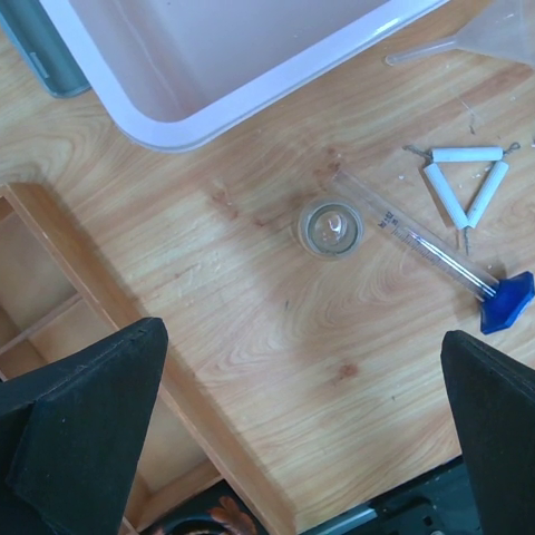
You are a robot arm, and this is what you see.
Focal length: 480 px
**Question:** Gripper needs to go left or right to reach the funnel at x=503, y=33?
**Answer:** right

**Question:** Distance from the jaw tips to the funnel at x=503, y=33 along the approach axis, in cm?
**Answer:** 27.7

